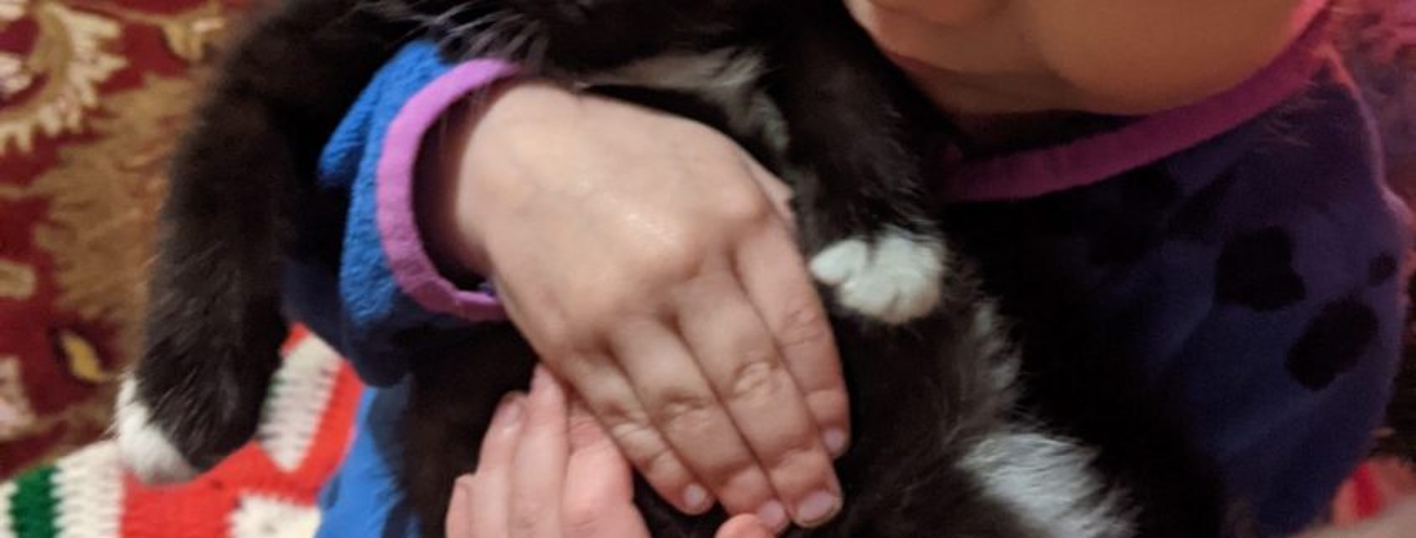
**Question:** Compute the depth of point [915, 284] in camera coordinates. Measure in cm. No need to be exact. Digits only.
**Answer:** 52

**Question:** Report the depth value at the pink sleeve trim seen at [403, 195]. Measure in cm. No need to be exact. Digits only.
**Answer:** 53

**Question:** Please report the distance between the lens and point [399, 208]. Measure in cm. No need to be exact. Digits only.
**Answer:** 53

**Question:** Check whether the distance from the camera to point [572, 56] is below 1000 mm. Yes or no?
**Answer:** yes

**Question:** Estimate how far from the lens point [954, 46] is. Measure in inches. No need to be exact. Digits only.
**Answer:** 18

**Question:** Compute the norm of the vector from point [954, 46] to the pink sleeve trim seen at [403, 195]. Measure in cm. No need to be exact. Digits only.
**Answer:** 15

